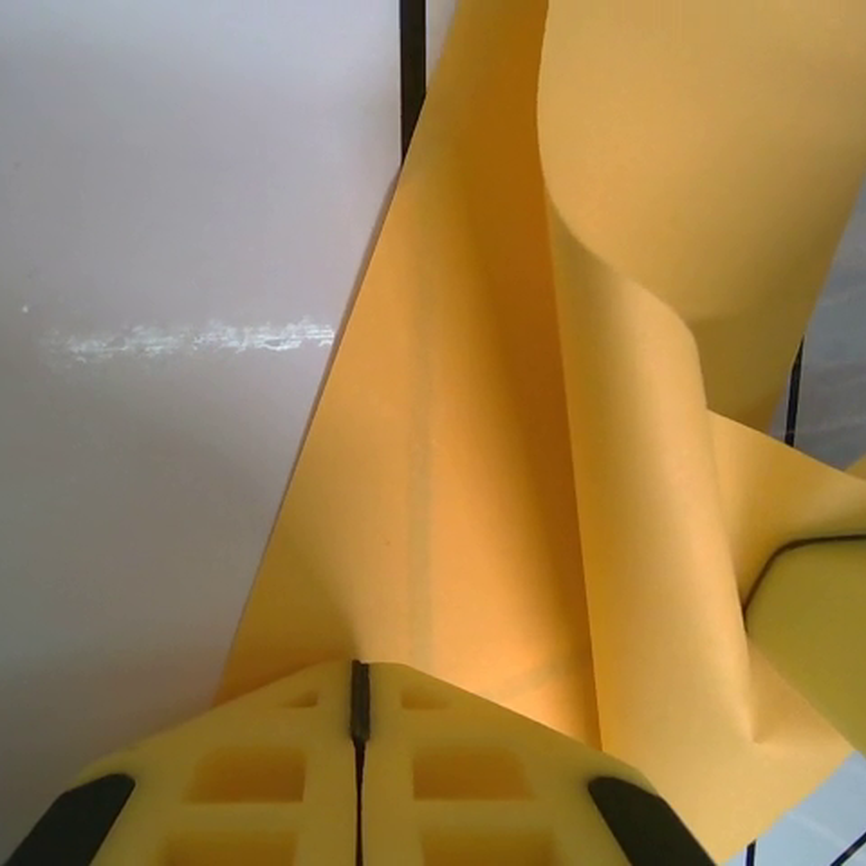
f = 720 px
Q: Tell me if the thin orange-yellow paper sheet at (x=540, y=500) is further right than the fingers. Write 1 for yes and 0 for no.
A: 1
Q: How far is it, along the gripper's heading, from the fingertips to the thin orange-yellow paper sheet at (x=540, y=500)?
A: 22 millimeters
